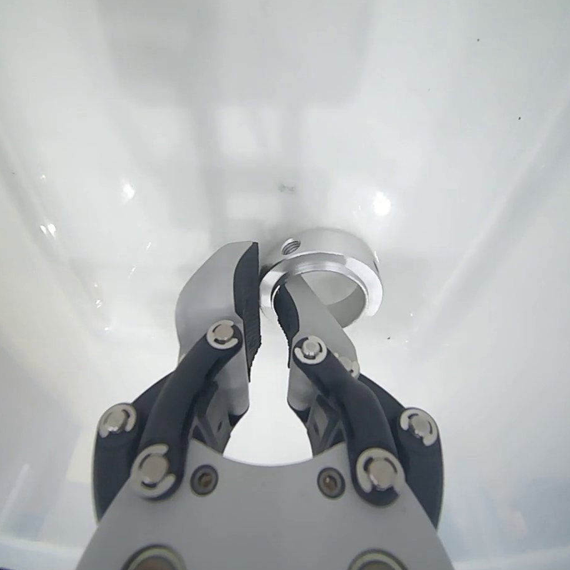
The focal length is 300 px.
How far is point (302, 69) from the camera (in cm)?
7.8
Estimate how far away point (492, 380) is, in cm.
18.6
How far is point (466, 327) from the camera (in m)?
0.147
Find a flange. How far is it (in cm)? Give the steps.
Pixel: (339, 267)
Edges: (261, 269), (381, 282)
Size in the image = √((381 − 261)² + (282 − 269)²) = 121 px
Real size ≈ 4.6 cm
Distance from the camera = focal length × real size ÷ size in the image = 300 × 4.6 ÷ 121 = 11.4 cm
